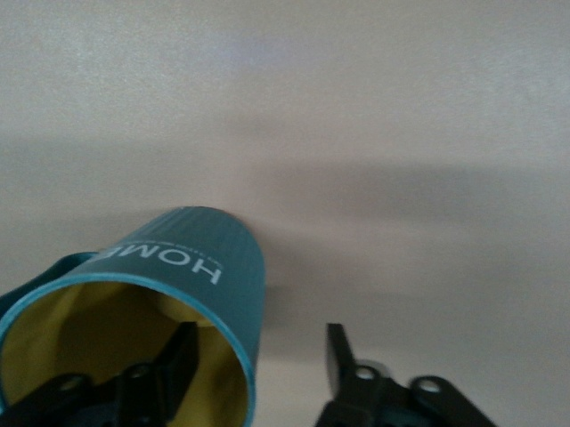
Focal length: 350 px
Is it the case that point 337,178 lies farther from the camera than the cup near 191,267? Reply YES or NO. YES
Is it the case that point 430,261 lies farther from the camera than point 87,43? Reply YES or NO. YES
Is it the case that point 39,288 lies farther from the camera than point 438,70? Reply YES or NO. NO
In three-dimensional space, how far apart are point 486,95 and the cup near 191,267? Roughly 16.7 cm in a straight line.
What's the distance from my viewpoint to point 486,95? The depth is 17.5 cm.
